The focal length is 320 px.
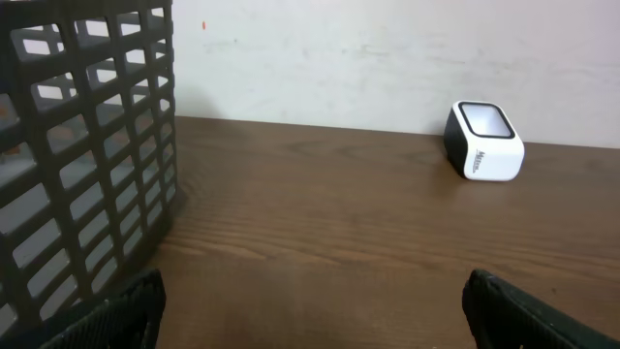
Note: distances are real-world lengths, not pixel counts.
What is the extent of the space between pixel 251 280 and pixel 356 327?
105mm

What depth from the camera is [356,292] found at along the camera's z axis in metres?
0.296

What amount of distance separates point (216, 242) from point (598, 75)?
2.282 feet

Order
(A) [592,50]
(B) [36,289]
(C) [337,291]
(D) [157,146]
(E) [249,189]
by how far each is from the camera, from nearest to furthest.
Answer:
(B) [36,289] < (D) [157,146] < (C) [337,291] < (E) [249,189] < (A) [592,50]

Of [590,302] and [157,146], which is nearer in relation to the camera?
[157,146]

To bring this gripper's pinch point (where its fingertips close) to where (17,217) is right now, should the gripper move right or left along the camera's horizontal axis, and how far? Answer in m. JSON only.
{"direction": "left", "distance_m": 0.142}

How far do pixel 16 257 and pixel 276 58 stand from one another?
47.2cm

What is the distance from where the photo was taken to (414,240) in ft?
1.179

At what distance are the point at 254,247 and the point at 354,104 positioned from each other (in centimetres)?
35.7

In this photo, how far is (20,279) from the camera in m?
0.153

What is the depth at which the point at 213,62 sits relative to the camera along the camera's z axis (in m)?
0.561

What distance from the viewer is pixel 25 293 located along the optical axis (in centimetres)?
15.8

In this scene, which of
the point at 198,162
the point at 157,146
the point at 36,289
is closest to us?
the point at 36,289

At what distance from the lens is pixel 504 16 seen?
0.506m

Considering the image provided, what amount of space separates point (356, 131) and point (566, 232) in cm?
35.7

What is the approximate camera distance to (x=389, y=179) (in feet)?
1.534

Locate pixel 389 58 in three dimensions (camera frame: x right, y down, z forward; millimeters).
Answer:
(134, -203, 544)

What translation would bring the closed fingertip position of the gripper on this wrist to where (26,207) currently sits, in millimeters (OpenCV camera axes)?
(-143, -17, 61)

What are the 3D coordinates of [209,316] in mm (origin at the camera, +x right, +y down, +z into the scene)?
(-87, 120, 266)

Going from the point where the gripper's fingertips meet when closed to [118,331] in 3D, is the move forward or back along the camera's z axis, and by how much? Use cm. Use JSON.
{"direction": "back", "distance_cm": 1.7}

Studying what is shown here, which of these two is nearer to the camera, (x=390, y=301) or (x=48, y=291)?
(x=48, y=291)

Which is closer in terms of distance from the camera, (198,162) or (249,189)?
(249,189)

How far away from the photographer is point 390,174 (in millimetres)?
482

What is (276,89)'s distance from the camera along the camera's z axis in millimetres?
579

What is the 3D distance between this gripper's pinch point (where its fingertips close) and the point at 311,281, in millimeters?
219

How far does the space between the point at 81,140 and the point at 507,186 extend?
1.707 ft

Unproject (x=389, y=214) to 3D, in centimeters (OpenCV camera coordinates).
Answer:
(9.8, 4.9, 39.8)
